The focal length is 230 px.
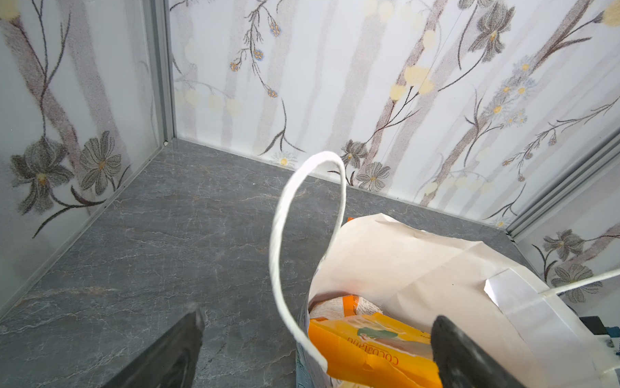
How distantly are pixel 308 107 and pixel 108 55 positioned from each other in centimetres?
39.7

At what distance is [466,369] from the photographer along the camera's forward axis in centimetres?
7.0

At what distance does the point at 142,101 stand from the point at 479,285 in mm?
675

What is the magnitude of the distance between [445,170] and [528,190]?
12.78 inches

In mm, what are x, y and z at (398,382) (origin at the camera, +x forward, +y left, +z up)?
(154, -60, -119)

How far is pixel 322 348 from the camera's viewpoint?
19.5 centimetres

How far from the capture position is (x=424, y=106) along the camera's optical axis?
1.969 ft

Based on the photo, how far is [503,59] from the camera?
533 mm

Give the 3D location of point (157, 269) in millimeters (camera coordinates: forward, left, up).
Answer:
(370, 241, -112)

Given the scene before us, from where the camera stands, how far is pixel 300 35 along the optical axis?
507 mm

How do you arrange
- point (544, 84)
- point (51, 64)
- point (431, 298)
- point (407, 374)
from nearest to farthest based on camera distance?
1. point (407, 374)
2. point (431, 298)
3. point (51, 64)
4. point (544, 84)

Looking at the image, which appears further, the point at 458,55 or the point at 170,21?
the point at 458,55

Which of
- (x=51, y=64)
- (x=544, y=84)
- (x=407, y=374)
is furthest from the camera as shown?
(x=544, y=84)

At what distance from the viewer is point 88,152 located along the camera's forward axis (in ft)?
1.338

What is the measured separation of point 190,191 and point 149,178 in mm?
85

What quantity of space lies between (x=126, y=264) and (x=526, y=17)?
0.894 m

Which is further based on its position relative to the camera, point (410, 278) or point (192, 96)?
point (192, 96)

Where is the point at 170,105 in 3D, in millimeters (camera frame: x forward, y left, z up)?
(575, 343, 206)

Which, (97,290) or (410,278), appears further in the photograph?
(97,290)

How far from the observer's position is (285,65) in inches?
21.38

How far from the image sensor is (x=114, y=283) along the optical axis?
0.340 m

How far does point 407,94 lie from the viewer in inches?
22.96

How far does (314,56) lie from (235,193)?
1.148ft
